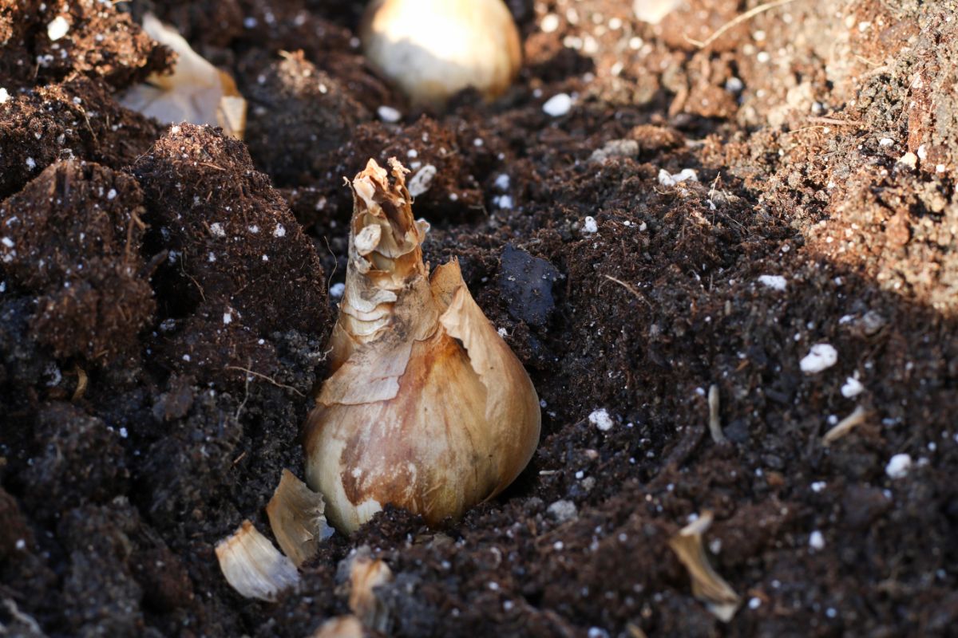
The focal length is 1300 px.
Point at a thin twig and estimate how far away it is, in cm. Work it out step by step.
Location: (265, 379)
Edge pixels: (227, 365), (305, 395)
Size in the image = √((305 − 227)² + (395 − 365)²) = 84 px
True size ≈ 1.6 cm
Distance from the camera = focal length × true size ÷ size in the image = 1300 × 1.6 ÷ 84 = 24.8 cm
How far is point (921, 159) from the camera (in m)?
0.252
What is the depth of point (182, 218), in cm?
25.5
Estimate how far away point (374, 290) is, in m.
0.255
